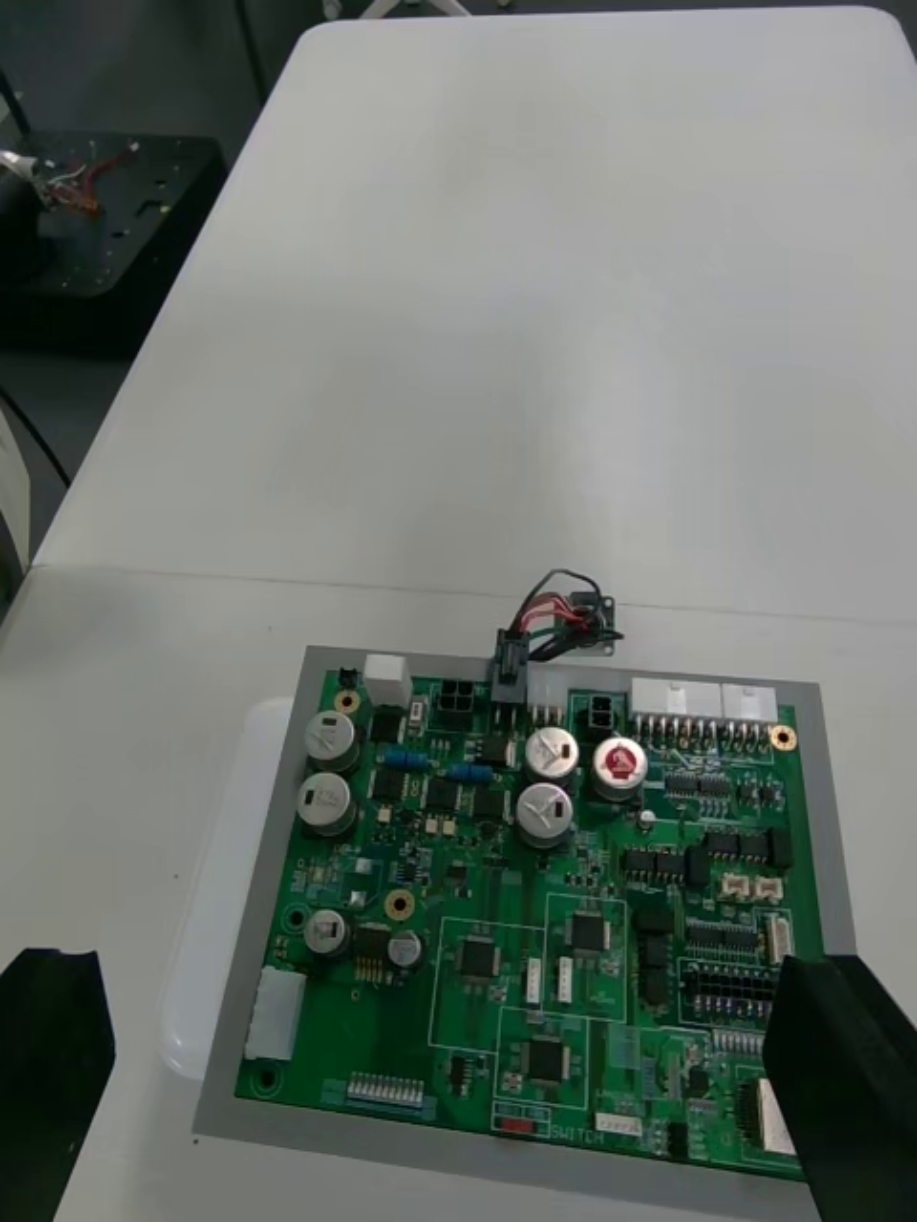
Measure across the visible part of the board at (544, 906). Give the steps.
True size ≈ 17.4 cm
Endpoints: (283, 870), (821, 946)
Apparent size = √((821 - 283)² + (946 - 870)²) = 543 px
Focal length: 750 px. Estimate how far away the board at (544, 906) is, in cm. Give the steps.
Distance = focal length × true size / apparent size = 750 × 17.4 / 543 = 24.0 cm
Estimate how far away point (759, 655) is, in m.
0.44
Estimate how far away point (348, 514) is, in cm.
52.1
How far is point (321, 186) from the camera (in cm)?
76.8
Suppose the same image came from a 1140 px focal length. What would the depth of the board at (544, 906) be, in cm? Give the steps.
Distance = focal length × true size / apparent size = 1140 × 17.4 / 543 = 36.5 cm
